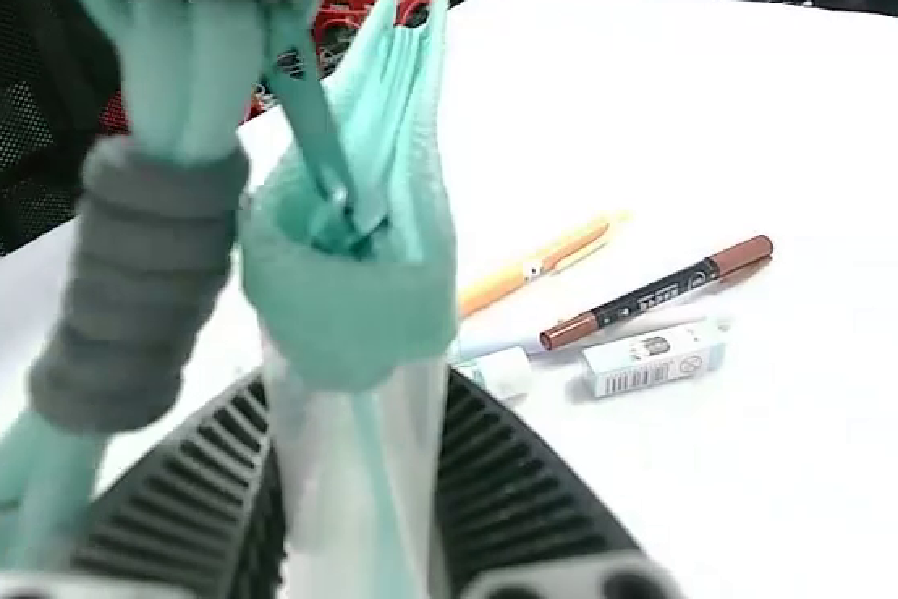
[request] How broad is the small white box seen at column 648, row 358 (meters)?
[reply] 0.021 meters
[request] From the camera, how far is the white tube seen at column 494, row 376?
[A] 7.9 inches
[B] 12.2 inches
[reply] [B]
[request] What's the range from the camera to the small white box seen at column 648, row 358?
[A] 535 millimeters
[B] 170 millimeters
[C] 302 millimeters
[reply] [C]
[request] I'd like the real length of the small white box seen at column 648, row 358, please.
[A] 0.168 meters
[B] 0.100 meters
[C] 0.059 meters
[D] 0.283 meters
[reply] [C]
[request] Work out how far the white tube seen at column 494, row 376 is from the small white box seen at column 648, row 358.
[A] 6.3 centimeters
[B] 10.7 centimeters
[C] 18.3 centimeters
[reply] [A]
